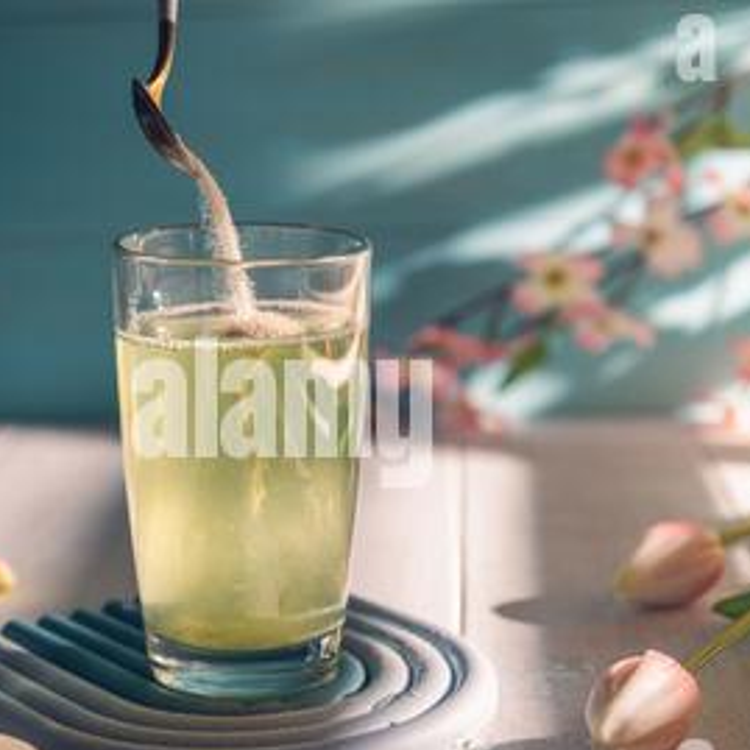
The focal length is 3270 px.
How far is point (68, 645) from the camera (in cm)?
97.9
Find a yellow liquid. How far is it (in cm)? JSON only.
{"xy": [252, 503], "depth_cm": 92.0}
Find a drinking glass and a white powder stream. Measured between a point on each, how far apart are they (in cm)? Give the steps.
Drinking glass: at (243, 447), depth ≈ 91.4 cm
White powder stream: at (235, 255), depth ≈ 92.7 cm
Offset in the image plane ≈ 5.5 cm
Depth offset = 92.7 - 91.4 = 1.3 cm
Straight-line distance = √(offset in the image plane² + depth offset²) = √(5.5² + 1.3²) = 5.7 cm
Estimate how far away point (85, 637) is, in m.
0.992
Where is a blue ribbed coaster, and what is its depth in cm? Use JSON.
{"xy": [210, 737], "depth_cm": 90.3}
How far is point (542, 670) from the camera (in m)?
0.994
